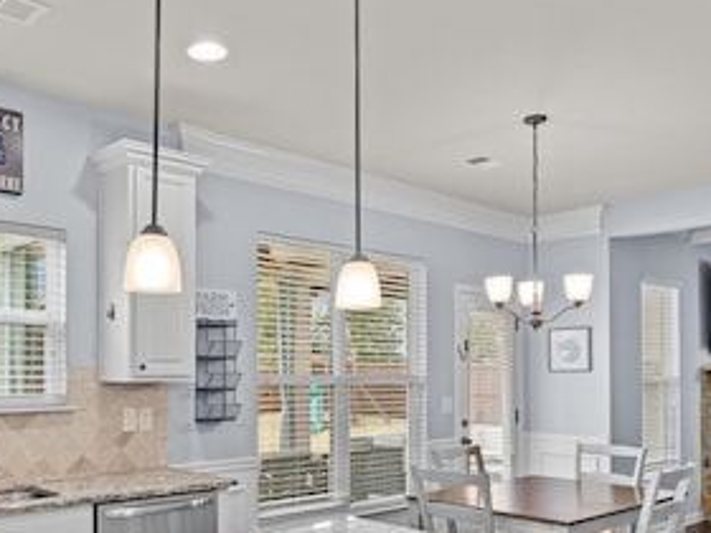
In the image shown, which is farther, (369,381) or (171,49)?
(369,381)

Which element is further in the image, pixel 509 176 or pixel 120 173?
pixel 509 176

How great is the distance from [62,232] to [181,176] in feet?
2.12

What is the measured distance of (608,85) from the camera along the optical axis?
13.0ft

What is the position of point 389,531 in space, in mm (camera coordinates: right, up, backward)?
(106, -842, -2448)

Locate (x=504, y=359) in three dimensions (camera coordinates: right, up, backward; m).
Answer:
(1.20, -0.78, -6.58)

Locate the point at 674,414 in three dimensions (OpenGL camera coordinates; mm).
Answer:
(2832, -1357, -7269)

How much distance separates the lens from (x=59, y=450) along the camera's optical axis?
3.61 metres

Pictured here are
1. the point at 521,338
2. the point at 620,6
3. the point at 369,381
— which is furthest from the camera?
the point at 521,338

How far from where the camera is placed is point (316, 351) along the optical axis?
5111mm

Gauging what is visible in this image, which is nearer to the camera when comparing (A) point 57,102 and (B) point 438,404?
(A) point 57,102

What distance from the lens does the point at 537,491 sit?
4207mm

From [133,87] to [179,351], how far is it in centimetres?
127

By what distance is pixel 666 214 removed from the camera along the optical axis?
6140 mm

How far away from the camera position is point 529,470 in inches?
261

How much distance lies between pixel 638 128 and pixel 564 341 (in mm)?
2469

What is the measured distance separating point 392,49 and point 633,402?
429 cm

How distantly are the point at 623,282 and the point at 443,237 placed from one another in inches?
64.0

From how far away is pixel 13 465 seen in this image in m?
3.43

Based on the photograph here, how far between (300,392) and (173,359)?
1.26 meters

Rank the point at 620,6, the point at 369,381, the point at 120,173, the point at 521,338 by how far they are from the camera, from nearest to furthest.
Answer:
the point at 620,6 → the point at 120,173 → the point at 369,381 → the point at 521,338

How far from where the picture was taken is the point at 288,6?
9.98 feet

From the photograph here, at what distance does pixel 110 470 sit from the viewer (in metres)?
3.80
